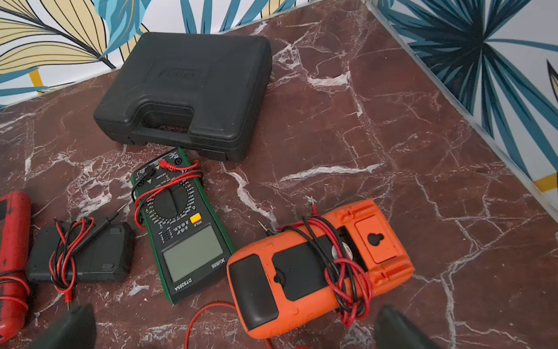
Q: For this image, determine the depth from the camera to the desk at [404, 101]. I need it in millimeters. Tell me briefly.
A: 442 mm.
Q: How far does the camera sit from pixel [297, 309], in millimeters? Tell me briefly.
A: It's about 276 mm away.
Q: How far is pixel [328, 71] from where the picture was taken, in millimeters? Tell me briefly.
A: 477 mm.
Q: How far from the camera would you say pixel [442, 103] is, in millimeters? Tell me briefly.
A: That's 436 mm.
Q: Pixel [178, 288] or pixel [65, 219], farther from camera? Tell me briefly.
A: Pixel [65, 219] sits farther back.
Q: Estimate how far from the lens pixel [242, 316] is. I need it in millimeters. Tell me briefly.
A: That's 278 mm.
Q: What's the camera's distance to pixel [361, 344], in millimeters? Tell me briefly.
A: It's about 309 mm away.
